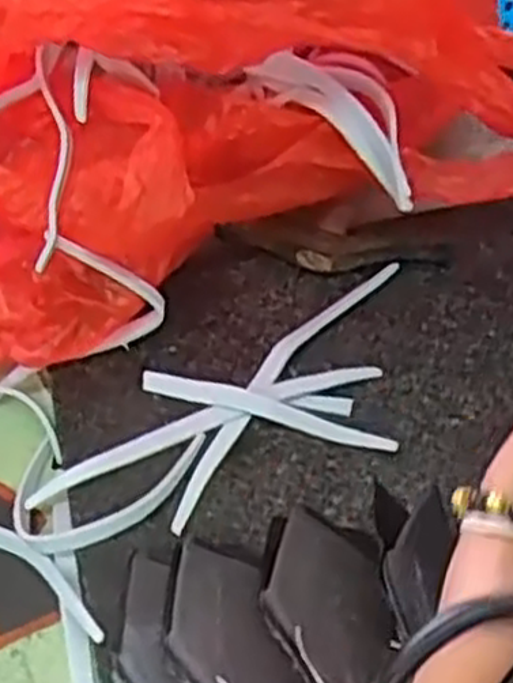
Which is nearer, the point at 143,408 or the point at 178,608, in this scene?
the point at 178,608

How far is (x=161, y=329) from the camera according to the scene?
0.58 m

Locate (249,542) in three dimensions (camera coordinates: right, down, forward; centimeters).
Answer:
(-0.4, 10.6, 51.5)

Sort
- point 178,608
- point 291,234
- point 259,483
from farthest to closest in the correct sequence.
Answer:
point 291,234
point 259,483
point 178,608

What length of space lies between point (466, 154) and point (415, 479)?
23.9 cm

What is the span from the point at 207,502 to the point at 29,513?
101mm

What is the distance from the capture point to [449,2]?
54.2 cm

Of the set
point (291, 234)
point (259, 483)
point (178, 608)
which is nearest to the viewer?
point (178, 608)

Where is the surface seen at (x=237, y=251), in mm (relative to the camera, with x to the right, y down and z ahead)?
(-12, -56, 619)

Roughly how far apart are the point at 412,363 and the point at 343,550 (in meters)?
0.13

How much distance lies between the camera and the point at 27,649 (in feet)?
1.69

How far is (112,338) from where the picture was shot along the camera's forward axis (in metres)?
0.57

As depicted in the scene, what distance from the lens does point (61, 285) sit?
56.4 centimetres

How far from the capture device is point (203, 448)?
0.54 m

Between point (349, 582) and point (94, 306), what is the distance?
0.674 feet

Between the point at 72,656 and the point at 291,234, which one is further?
the point at 291,234

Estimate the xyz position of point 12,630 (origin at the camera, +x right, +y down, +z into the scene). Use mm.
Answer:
(-132, 156, 521)

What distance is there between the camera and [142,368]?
570mm

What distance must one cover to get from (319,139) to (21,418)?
23.9cm

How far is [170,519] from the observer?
1.712 ft

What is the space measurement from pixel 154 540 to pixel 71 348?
12.3 cm

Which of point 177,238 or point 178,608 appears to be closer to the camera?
point 178,608

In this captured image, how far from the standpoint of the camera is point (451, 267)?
0.60 m
